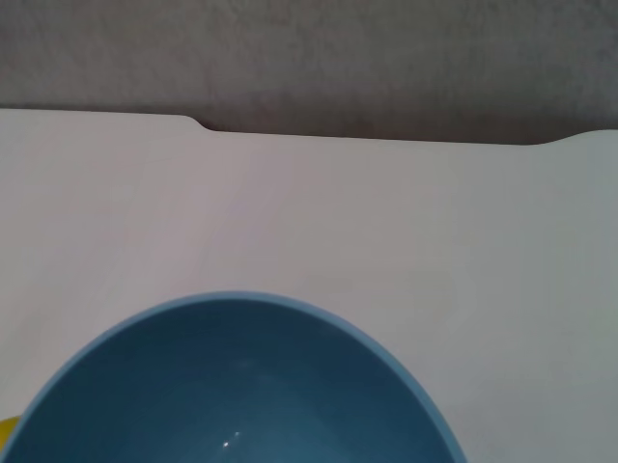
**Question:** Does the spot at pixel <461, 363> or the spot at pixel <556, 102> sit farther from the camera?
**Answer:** spot at pixel <556, 102>

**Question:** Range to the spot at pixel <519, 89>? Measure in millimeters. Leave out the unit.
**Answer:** 464

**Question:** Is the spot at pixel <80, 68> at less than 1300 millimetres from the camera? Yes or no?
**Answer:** Yes

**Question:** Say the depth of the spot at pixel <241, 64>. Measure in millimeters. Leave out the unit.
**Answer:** 517

